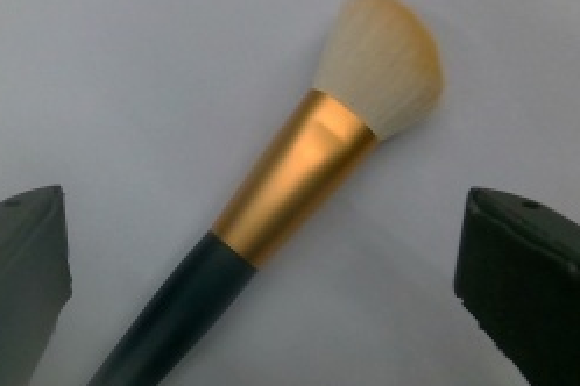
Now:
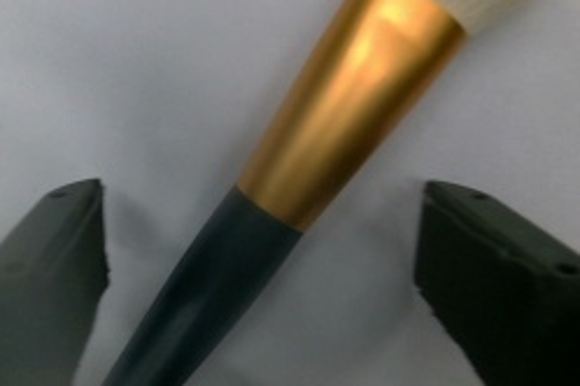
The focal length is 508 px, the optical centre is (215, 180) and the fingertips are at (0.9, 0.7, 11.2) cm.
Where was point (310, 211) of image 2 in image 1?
[263, 253]
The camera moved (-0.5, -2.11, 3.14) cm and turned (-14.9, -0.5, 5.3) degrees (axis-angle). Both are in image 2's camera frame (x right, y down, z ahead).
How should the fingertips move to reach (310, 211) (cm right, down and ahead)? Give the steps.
In image 1: (263, 253)
Lens distortion: small
With the camera's turn undone = (263, 253) rotated by (14.9, 0.5, -5.3) degrees = (268, 115)
Shift in y = 115 - 211 = -96 px
Pixels from centre = 115 - 180 = -65 px
Depth = (focal length × move down - pixels from centre × move ahead) / shift = (508 × (-2.11) - (-65) × 3.14) / (-96) = (-1071.88 - (-204.1)) / (-96) = -867.78 / (-96) = 9.0 cm
Right of the camera = (x - centre x) × depth / focal length = (310 - 215) × 9.0 / 508 = 1.7 cm
Down from the camera = (y - centre y) × depth / focal length = (211 - 180) × 9.0 / 508 = 0.5 cm
Offset = (right, down, depth) - fingertips = (1.7, 0.5, 9.0) - (0.9, 0.7, 11.2) = (0.8, -0.2, -2.2) cm
Between the fingers? yes
